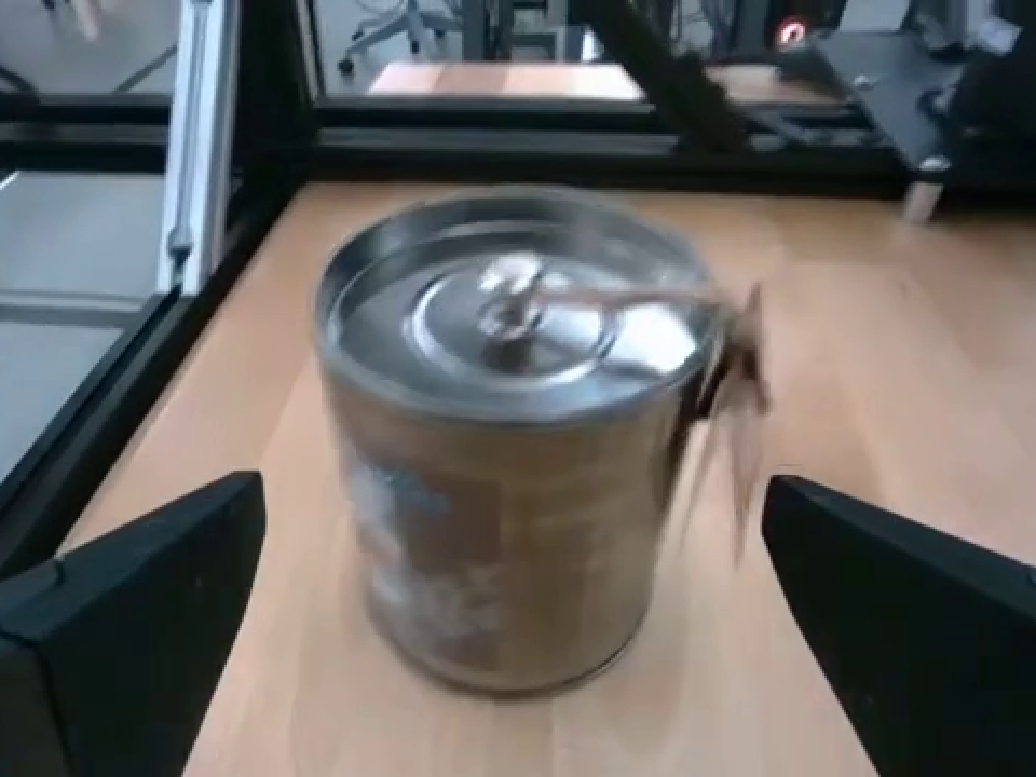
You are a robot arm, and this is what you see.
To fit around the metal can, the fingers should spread 2.5 inches.
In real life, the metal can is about 4.4 inches long.
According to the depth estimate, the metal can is 4.4 inches from the camera.
